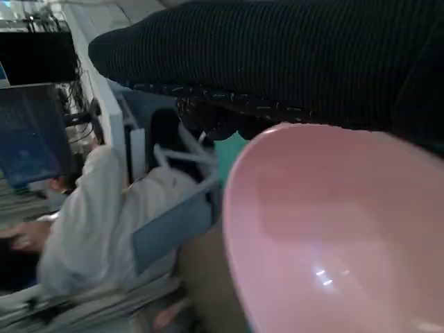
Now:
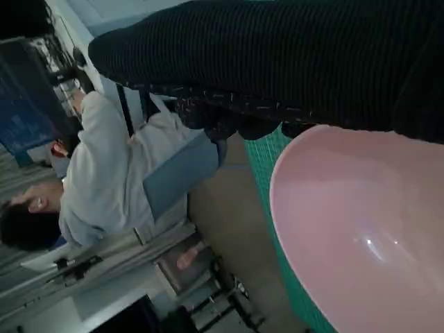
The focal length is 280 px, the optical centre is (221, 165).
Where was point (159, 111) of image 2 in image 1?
[160, 166]
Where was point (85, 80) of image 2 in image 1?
[97, 127]
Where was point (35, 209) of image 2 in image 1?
[19, 246]
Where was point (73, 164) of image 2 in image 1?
[66, 208]
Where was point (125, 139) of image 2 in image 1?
[122, 188]
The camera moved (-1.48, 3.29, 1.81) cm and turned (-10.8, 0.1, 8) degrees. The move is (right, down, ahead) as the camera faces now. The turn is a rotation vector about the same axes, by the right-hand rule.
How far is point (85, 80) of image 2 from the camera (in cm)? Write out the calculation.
Match in image 1: (97, 127)
Lens distortion: small
Without the rotation = (97, 127) rotated by (10.8, -0.1, -8) degrees = (84, 90)
Parallax in y = 90 − 80 = 10 px
Pixels from centre = 90 − 165 = -75 px
Depth = (focal length × move down − pixels from centre × move ahead) ÷ parallax = (280 × 3.29 − (-75) × 1.81) ÷ 10 = (921.2 − (-135.75)) ÷ 10 = 1056.95 ÷ 10 = 105.7 cm
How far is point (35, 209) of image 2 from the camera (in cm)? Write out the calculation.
Match in image 1: (19, 246)
Lens distortion: small
Without the rotation = (19, 246) rotated by (10.8, -0.1, -8) degrees = (36, 217)
Parallax in y = 217 − 209 = 8 px, too small to triangulate
Estimated depth ≈ 95.7 cm
